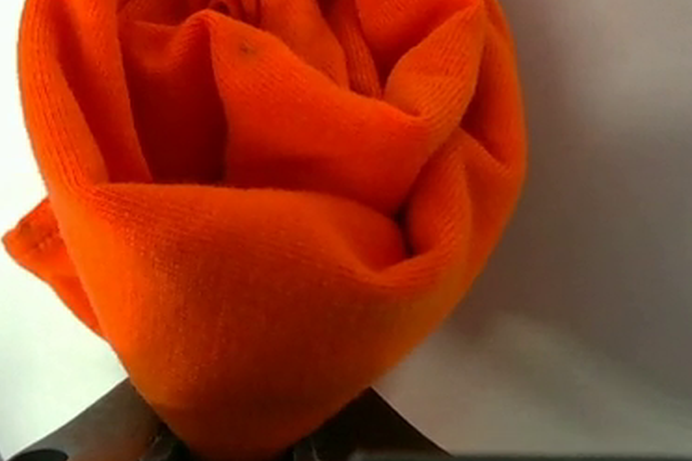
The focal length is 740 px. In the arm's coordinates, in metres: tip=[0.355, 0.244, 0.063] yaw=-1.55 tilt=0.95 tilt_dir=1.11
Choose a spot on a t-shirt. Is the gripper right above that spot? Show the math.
T-shirt: at (263, 144)
Going straight down, the gripper lands at: (390, 254)
Gap right in the image ≈ 0.027 m, ignoring height (the point only appears left of the landing spot because of the viewpoint)
Gap up in the image ≈ 0.049 m
Image right, in the arm's axes = (cos(yaw), sin(yaw)) = (cos(-1.55), sin(-1.55)) = (0.021, -1.000)
Image up, in the arm's axes = (-sin(yaw), cos(yaw)) = (1.000, 0.021)
Move = gap right · image right + gap up · image up = 0.027 · (0.021, -1.000) + 0.049 · (1.000, 0.021) = (0.050, -0.026) m
Goal = tip + move = (0.355, 0.244) + (0.050, -0.026) = (0.405, 0.218) m
Distance to move = √(0.050² + (-0.026)²) = 0.056 m
Lined up (within 0.02 m)? 0.056 ≥ 0.02, so no
